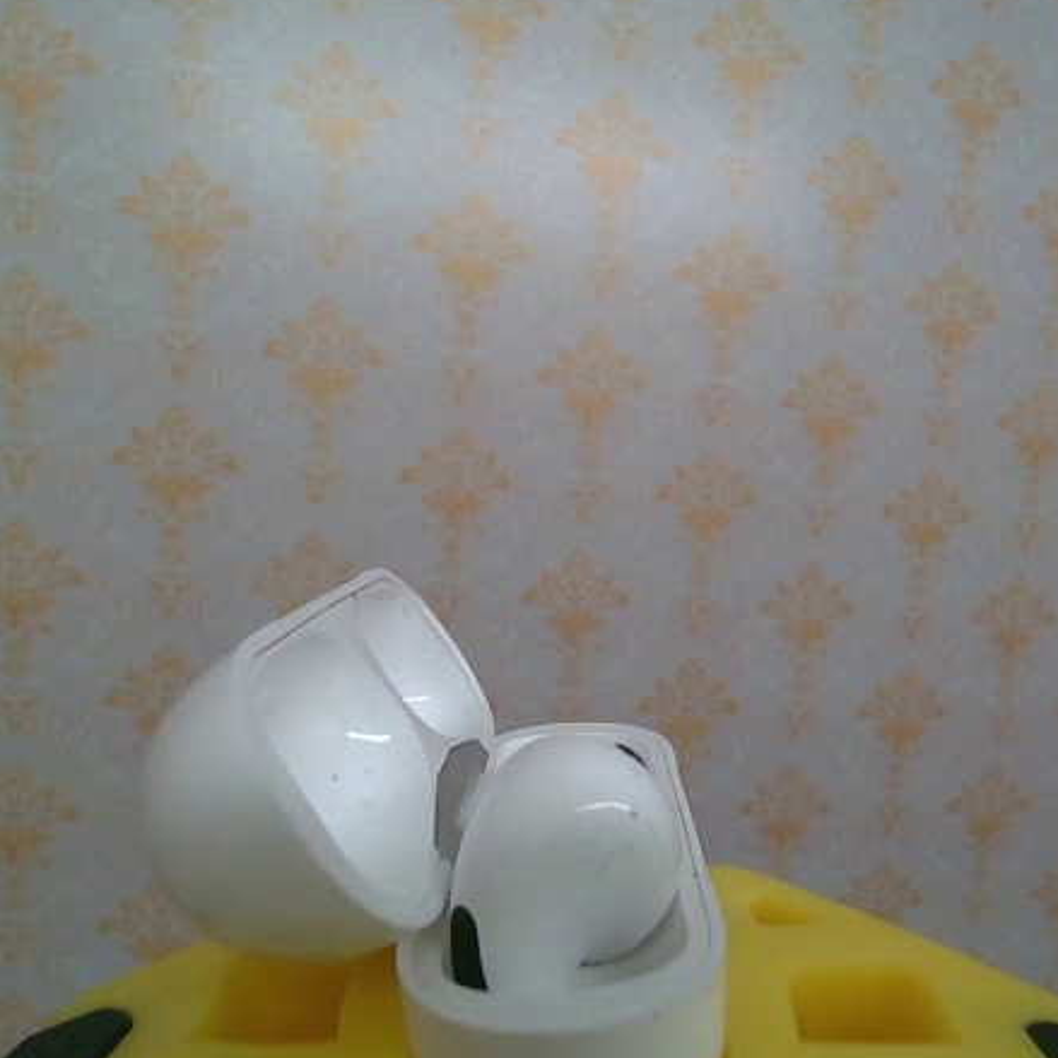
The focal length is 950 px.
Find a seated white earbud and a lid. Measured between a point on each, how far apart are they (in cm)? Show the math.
Seated white earbud: at (567, 868), depth ≈ 6.5 cm
Lid: at (360, 695), depth ≈ 7.6 cm
Offset in the image plane ≈ 2.0 cm
Depth offset = 7.6 - 6.5 = 1.1 cm
Straight-line distance = √(offset in the image plane² + depth offset²) = √(2.0² + 1.1²) = 2.3 cm
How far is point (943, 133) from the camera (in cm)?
54.4
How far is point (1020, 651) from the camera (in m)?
0.600
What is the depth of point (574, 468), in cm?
52.4
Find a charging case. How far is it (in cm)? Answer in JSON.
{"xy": [316, 767], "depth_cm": 6.4}
